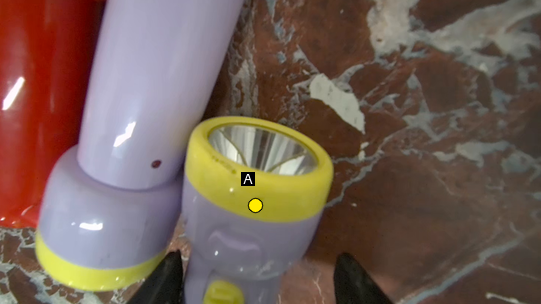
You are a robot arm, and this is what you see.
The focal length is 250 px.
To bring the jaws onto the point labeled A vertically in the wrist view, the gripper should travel 4.3 cm up.
